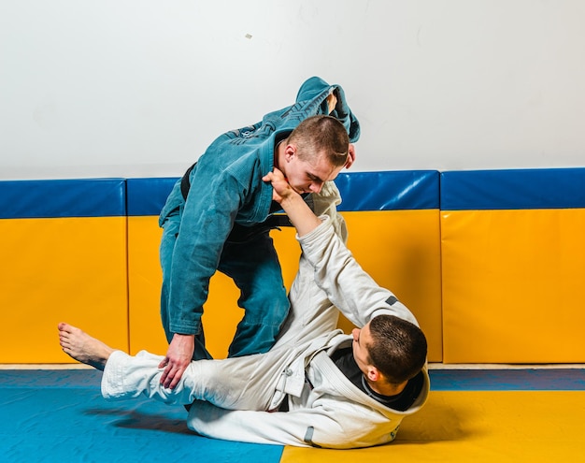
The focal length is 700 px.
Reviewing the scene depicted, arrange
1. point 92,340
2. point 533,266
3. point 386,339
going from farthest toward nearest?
1. point 533,266
2. point 92,340
3. point 386,339

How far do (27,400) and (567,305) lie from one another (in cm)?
232

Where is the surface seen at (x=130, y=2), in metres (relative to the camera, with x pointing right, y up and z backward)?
(-0.80, 1.13, -3.46)

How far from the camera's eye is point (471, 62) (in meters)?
3.32

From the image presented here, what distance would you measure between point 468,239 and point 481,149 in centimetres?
47

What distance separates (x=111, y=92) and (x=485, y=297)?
2.05 m

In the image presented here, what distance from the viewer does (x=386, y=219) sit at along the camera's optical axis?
3.21m

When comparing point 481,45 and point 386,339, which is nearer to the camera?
point 386,339

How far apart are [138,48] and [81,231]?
944 mm

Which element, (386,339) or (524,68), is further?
(524,68)

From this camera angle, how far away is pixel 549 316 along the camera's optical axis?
3.15 m

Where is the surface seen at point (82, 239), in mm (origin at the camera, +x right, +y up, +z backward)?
(-988, -40, -3309)

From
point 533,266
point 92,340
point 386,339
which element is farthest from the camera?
point 533,266

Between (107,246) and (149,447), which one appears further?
(107,246)

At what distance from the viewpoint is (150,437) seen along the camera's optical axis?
2.27 metres

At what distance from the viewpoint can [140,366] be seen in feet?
7.54

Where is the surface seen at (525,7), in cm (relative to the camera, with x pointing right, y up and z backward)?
(109, 105, -330)

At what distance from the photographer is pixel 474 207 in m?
3.17

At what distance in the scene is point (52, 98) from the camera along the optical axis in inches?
139

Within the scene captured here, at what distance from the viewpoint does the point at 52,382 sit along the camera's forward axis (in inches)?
118

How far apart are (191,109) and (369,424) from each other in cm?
192

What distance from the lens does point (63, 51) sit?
3514mm

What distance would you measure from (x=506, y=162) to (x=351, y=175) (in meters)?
0.76
